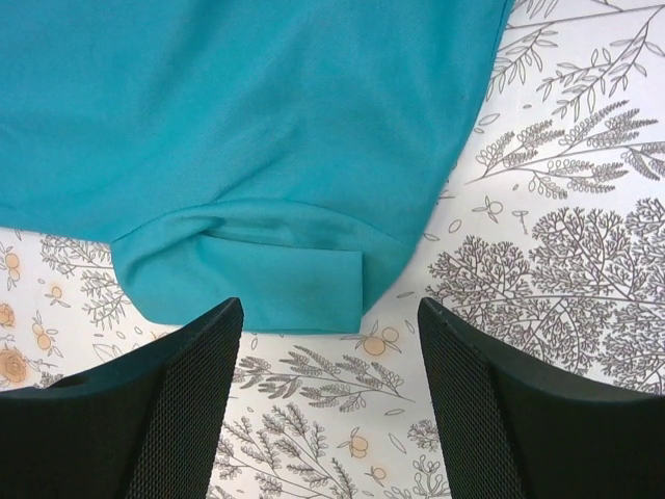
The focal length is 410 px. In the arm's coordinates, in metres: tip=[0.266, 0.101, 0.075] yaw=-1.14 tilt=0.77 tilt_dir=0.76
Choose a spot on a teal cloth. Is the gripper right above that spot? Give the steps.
Teal cloth: at (260, 151)
Going straight down, the gripper lands at: (361, 278)
Gap right in the image ≈ -0.055 m
Gap up in the image ≈ 0.062 m
Image right, in the arm's axes = (cos(yaw), sin(yaw)) = (cos(-1.14), sin(-1.14)) = (0.418, -0.909)
Image up, in the arm's axes = (-sin(yaw), cos(yaw)) = (0.909, 0.418)
Move = gap right · image right + gap up · image up = -0.055 · (0.418, -0.909) + 0.062 · (0.909, 0.418) = (0.033, 0.076) m
Target = tip + move = (0.266, 0.101) + (0.033, 0.076) = (0.299, 0.177) m
Distance to move = √(0.033² + 0.076²) = 0.083 m
Lined up (within 0.02 m)? 0.083 ≥ 0.02, so no
